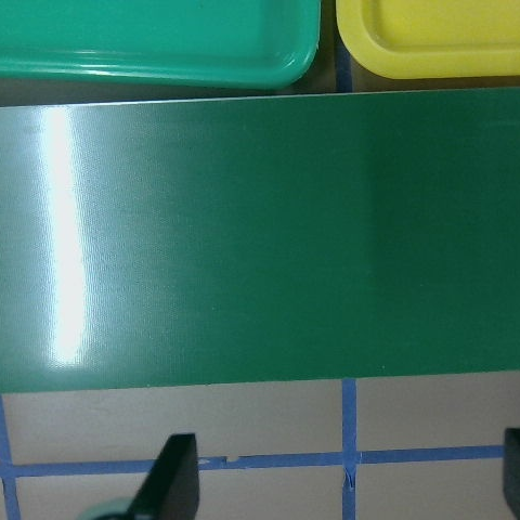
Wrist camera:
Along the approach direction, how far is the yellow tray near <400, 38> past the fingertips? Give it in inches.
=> Approximately 6.6 inches
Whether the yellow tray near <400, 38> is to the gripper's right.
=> Yes
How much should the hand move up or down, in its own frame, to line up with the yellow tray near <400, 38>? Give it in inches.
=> Up: 6.9 inches
